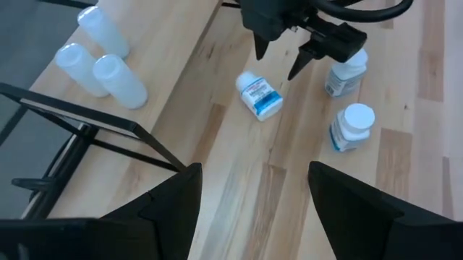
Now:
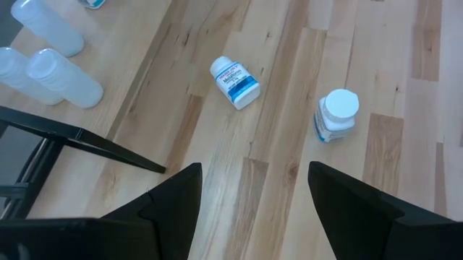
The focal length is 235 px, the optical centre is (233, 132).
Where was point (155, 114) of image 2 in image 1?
[180, 119]
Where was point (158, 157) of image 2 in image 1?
[182, 157]
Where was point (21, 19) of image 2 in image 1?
[86, 27]
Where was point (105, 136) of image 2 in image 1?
[149, 132]
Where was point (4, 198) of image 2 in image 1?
[30, 191]
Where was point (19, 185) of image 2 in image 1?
[46, 179]
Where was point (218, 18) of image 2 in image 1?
[240, 35]
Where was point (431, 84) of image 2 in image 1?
[437, 104]
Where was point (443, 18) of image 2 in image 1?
[446, 46]
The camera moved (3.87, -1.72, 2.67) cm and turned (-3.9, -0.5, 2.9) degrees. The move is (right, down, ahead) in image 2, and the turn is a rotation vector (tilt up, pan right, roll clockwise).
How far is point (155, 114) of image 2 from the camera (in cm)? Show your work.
Match in image 1: (180, 119)
Lens distortion: small
Without the rotation = (180, 119) rotated by (3.9, 0.5, -2.9) degrees = (181, 106)
Shift in x = 181 - 155 = 26 px
Pixels from centre = 181 - 233 = -52 px
Depth = (focal length · move right - pixels from centre · move ahead) / shift = (235 · 3.87 - (-52) · 2.67) / 26 = (909.45 - (-138.84)) / 26 = 1048.29 / 26 = 40.3 cm
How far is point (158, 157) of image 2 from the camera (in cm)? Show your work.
Match in image 1: (182, 157)
Lens distortion: small
Without the rotation = (182, 157) rotated by (3.9, 0.5, -2.9) degrees = (185, 143)
Shift in x = 185 - 158 = 27 px
Pixels from centre = 185 - 233 = -48 px
Depth = (focal length · move right - pixels from centre · move ahead) / shift = (235 · 3.87 - (-48) · 2.67) / 27 = (909.45 - (-128.16)) / 27 = 1037.61 / 27 = 38.4 cm
